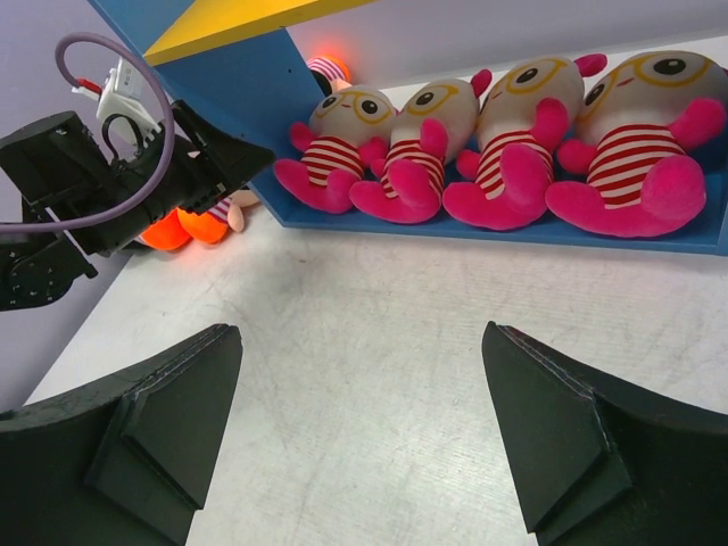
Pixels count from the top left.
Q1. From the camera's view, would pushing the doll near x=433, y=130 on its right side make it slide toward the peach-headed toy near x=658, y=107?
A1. No.

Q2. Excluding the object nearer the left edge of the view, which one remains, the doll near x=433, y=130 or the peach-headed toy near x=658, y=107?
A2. The peach-headed toy.

